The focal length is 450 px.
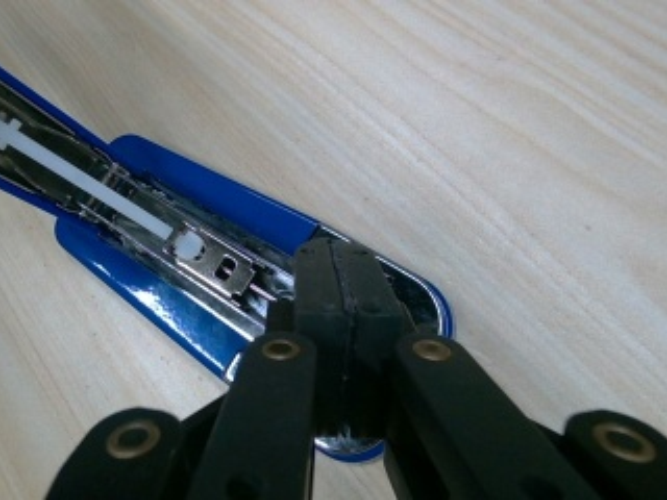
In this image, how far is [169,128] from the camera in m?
0.168

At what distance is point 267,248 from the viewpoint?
14.8cm

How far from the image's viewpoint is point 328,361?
75mm

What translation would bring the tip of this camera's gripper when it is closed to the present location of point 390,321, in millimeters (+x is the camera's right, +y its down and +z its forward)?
(11, 3, -38)

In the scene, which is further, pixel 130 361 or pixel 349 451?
pixel 130 361

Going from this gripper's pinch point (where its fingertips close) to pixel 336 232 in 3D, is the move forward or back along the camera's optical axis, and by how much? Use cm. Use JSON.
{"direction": "forward", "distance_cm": 3.8}

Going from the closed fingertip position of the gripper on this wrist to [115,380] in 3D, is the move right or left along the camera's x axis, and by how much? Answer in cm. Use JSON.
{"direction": "left", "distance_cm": 7.0}

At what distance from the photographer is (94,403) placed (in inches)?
5.60

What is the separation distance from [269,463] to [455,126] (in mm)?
137

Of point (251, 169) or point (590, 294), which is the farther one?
point (251, 169)

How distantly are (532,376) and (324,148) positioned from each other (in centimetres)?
9.7

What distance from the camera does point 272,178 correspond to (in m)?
0.159

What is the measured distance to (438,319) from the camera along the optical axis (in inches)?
5.46

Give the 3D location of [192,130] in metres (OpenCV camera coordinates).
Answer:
(-0.053, -0.045, 0.167)

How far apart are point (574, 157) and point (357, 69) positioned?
0.079 metres

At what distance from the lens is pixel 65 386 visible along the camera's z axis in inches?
5.69

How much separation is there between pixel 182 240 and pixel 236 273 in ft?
0.073

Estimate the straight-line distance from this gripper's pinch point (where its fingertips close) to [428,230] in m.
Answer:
0.051

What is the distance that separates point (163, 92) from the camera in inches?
6.80

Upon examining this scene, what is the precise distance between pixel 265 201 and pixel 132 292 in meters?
0.055

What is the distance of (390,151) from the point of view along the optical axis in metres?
0.158

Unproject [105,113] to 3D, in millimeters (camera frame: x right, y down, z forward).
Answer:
(-91, -55, 173)

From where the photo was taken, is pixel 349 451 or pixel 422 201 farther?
pixel 422 201

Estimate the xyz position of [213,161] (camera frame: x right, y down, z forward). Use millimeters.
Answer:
(-44, -32, 162)

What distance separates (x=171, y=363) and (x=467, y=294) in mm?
97
